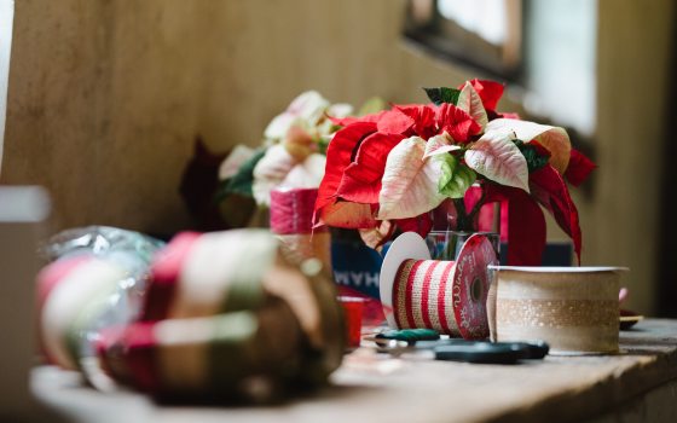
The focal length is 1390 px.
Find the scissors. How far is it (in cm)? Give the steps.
Pixel: (457, 348)
Opposite edges: (365, 339), (547, 353)
Apparent size = √((547 − 365)² + (353 − 339)²) = 183 px
True size ≈ 14.6 cm
Distance from the camera = focal length × true size ÷ apparent size = 1390 × 14.6 ÷ 183 = 110.9 cm
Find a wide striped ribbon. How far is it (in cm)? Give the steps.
Pixel: (424, 295)
Opposite edges: (417, 260), (432, 328)
Apparent size = √((432 − 417)² + (328 − 260)²) = 70 px
True size ≈ 6.4 cm
Distance from the camera = focal length × true size ÷ apparent size = 1390 × 6.4 ÷ 70 = 127.1 cm
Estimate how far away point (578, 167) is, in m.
1.376
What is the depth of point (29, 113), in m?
1.396
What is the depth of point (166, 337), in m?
0.902
